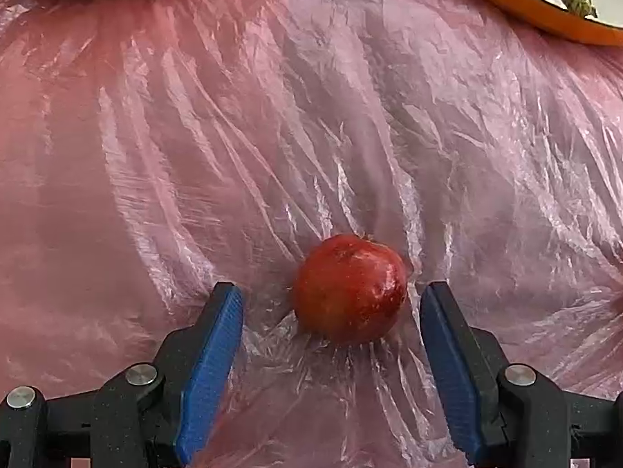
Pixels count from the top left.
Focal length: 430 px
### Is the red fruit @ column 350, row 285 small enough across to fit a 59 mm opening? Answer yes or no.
yes

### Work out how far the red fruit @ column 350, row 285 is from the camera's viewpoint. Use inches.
about 4.5 in

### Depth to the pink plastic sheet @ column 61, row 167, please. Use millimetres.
about 127 mm

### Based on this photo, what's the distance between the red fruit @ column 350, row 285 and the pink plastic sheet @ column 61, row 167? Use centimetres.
about 10.5 cm

